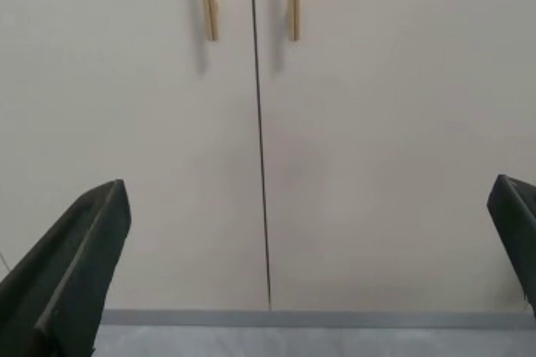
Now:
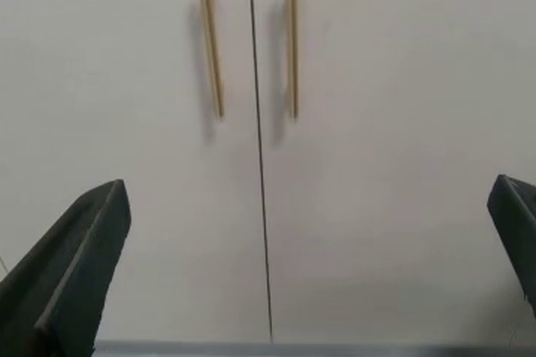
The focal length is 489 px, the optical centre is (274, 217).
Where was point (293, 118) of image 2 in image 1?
[294, 43]
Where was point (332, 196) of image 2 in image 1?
[335, 138]
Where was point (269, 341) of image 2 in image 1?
[268, 308]
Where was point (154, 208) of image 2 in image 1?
[143, 153]
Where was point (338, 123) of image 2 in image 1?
[342, 50]
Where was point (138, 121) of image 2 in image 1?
[123, 49]
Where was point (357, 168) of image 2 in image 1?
[363, 104]
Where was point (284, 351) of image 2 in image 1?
[284, 322]
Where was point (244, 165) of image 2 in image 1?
[239, 101]
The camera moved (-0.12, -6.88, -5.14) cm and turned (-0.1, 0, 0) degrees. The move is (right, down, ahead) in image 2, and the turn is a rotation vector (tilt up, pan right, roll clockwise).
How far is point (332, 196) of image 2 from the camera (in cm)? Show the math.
Same point in image 1: (335, 138)
Lens distortion: small
Without the rotation = (335, 138) rotated by (0.1, 0, 0) degrees = (335, 137)
Disparity in y = 137 - 196 = -59 px
Pixels from centre = 137 - 217 = -80 px
Depth = (focal length * move down - pixels from centre * move ahead) / disparity = (489 * (-6.88) - (-80) * (-5.14)) / (-59) = (-3364.32 - 411.2) / (-59) = -3775.52 / (-59) = 64.0 cm
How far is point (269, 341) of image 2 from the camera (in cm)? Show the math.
Same point in image 1: (268, 308)
Lens distortion: small
Without the rotation = (268, 308) rotated by (0.1, 0, 0) degrees = (268, 307)
Disparity in y = 307 - 341 = -34 px
Pixels from centre = 307 - 217 = 90 px
Depth = (focal length * move down - pixels from centre * move ahead) / disparity = (489 * (-6.88) - 90 * (-5.14)) / (-34) = (-3364.32 - (-462.6)) / (-34) = -2901.72 / (-34) = 85.3 cm
